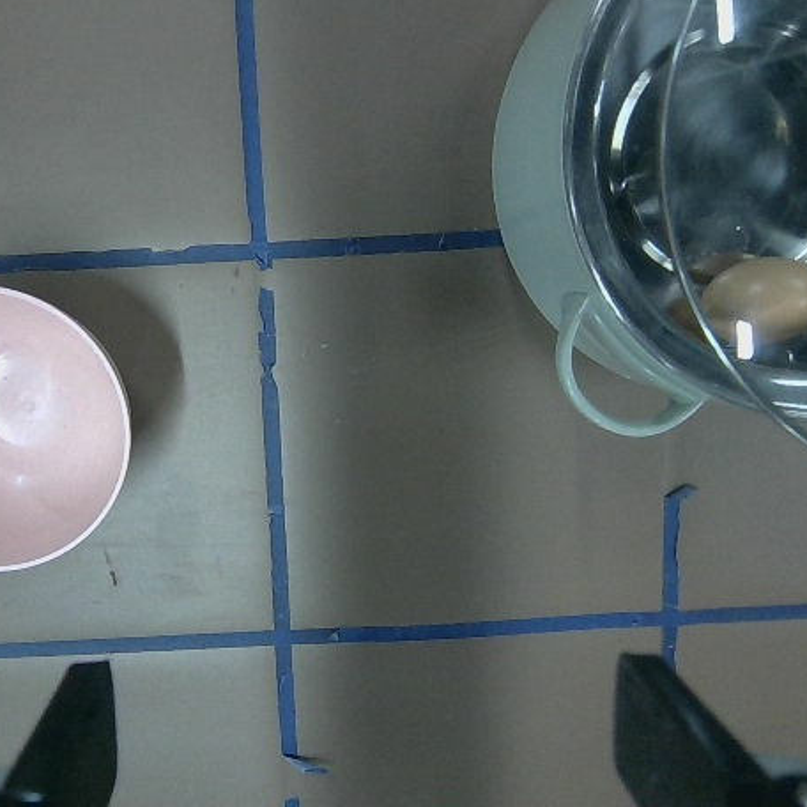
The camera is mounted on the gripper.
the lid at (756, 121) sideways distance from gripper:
right by 220mm
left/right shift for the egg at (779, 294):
right by 198mm
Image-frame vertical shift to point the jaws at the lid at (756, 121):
up
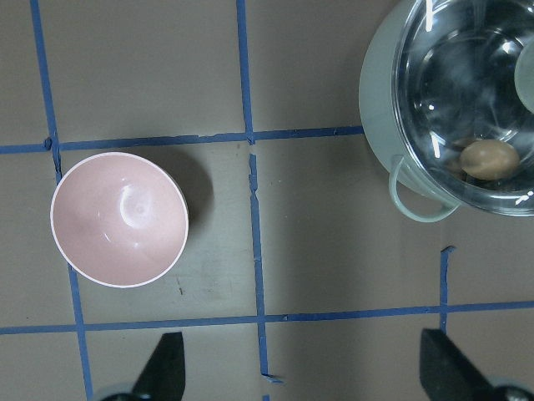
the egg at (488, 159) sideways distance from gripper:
right by 190mm
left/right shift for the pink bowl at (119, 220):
left by 198mm
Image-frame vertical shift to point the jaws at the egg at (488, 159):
up
